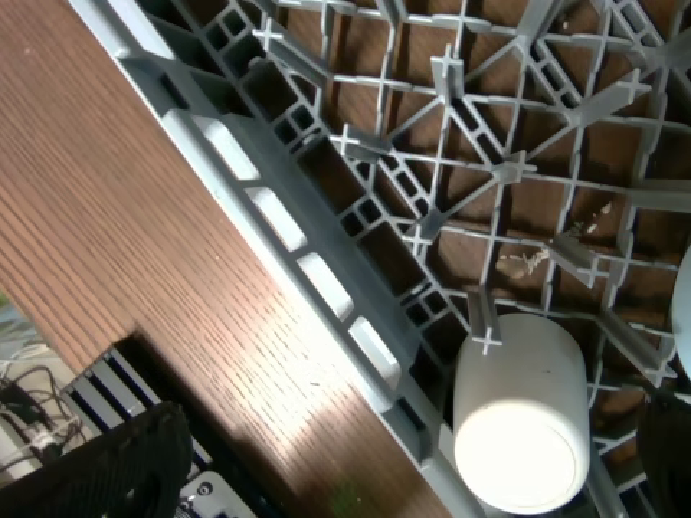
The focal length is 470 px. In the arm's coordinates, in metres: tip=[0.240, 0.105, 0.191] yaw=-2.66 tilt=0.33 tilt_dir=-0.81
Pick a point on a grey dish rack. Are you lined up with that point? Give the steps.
Grey dish rack: at (203, 56)
Where the gripper would land: (435, 270)
Error right in the image ≈ -0.137 m
Error up in the image ≈ 0.125 m
Image right, in the arm's axes = (cos(yaw), sin(yaw)) = (cos(-2.66), sin(-2.66)) = (-0.886, -0.463)
Image up, in the arm's axes = (-sin(yaw), cos(yaw)) = (0.463, -0.886)
Move = error right · image right + error up · image up = -0.137 · (-0.886, -0.463) + 0.125 · (0.463, -0.886) = (0.179, -0.047) m
Target = tip + move = (0.240, 0.105) + (0.179, -0.047) = (0.419, 0.058) m
Length of the move = √(0.179² + (-0.047)²) = 0.185 m
Lined up (within 0.02 m)? 0.185 ≥ 0.02, so no
